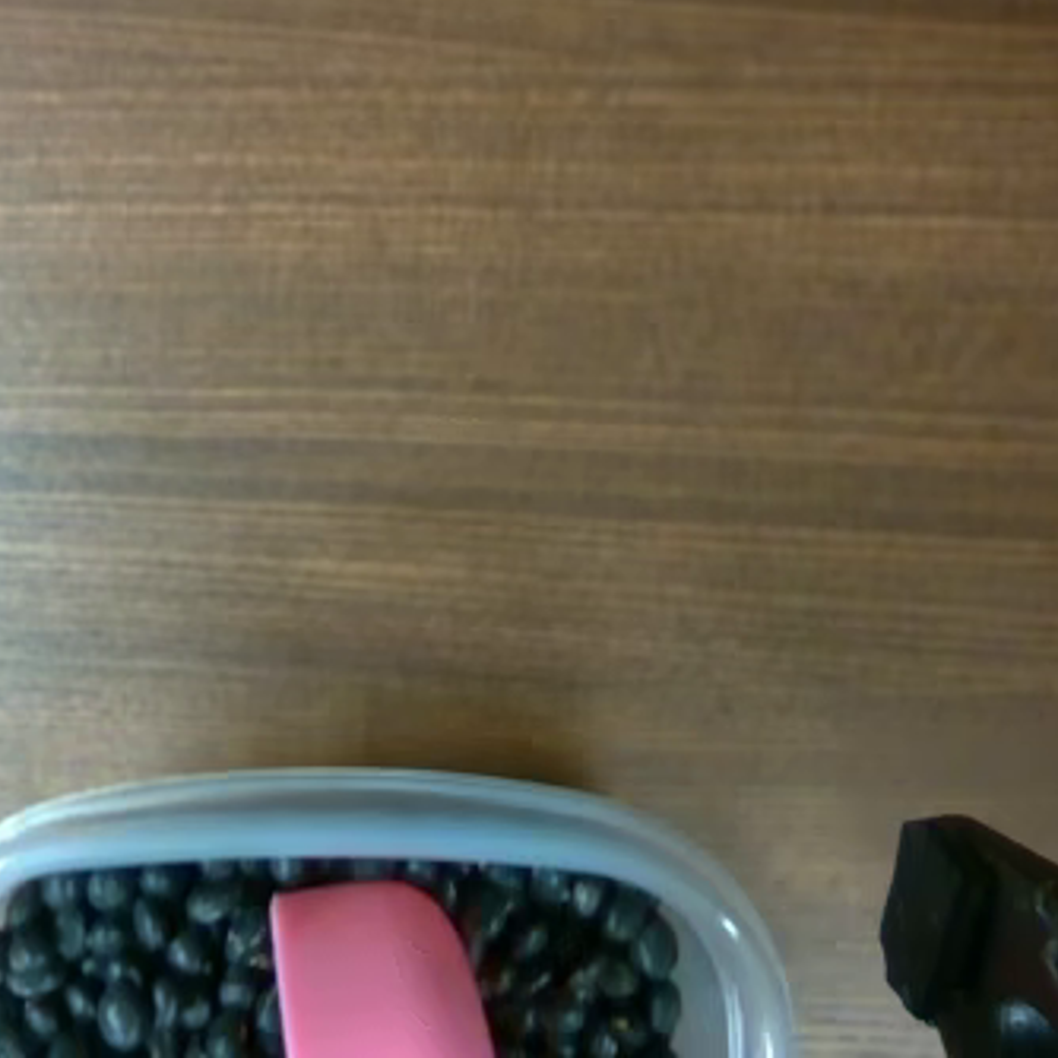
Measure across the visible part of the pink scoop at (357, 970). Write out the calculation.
Physical span ≈ 3.5 cm
Opposite edges: (277, 970), (470, 970)
Span in the image = 470 − 277 = 193 px
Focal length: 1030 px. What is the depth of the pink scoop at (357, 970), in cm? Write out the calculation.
Depth = focal length × physical span / span in the image = 1030 × 3.5 / 193 = 18.7 cm
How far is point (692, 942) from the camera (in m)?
0.207
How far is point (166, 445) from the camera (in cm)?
24.7
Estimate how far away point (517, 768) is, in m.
0.245
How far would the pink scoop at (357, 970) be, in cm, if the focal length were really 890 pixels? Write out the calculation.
Depth = focal length × physical span / span in the image = 890 × 3.5 / 193 = 16.1 cm
